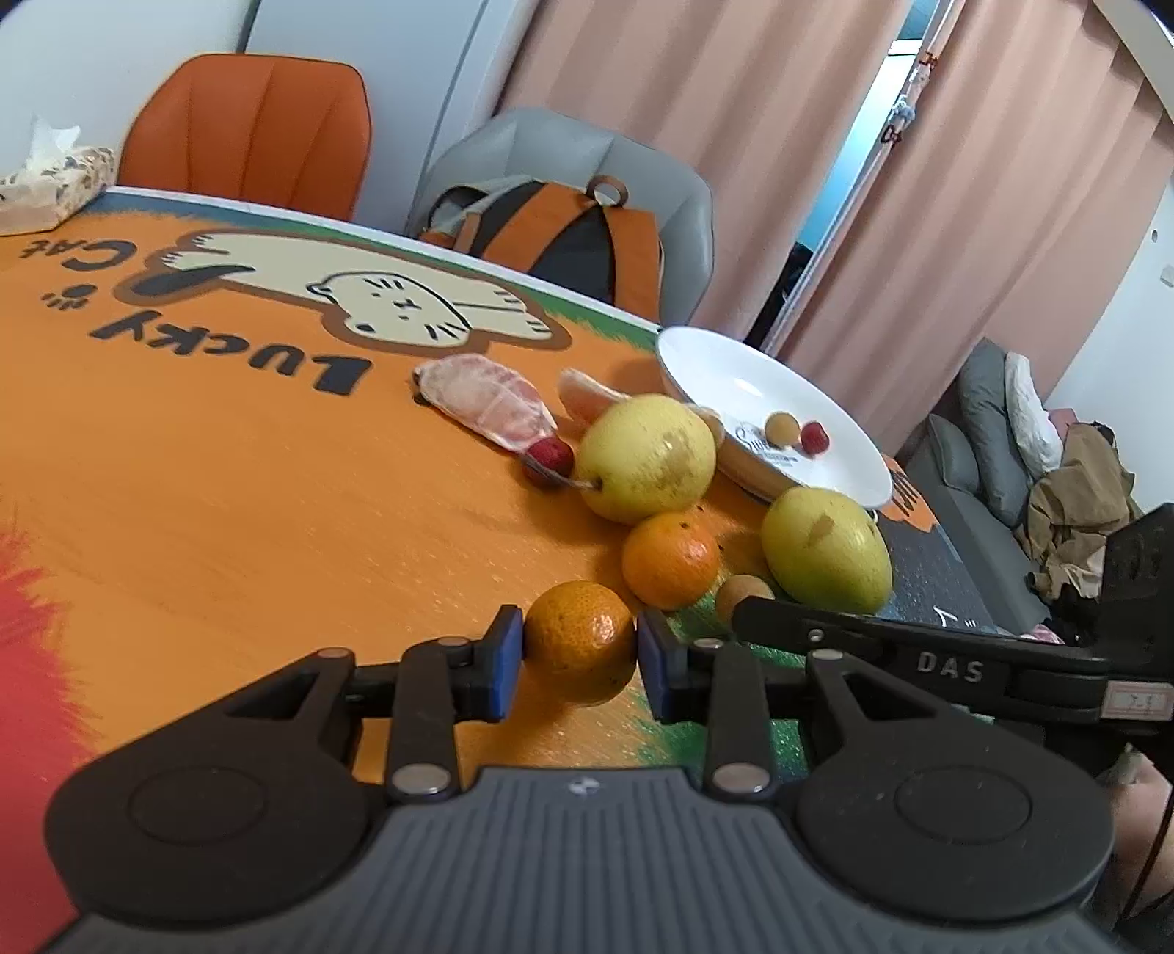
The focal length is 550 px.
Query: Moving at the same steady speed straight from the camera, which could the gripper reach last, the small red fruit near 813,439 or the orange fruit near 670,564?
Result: The small red fruit.
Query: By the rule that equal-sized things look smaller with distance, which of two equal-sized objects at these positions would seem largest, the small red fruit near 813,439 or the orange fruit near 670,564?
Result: The orange fruit.
